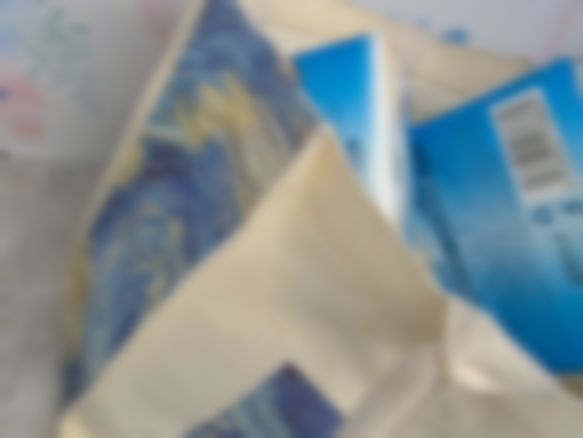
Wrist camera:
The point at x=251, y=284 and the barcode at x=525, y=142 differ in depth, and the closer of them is the point at x=251, y=284.
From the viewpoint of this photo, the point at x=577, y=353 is 230 mm away.
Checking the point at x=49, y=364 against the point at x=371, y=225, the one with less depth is the point at x=371, y=225.
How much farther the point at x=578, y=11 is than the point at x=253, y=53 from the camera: 512 mm.
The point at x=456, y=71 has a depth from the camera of 391 mm.
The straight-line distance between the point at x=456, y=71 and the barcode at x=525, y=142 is 160 mm.
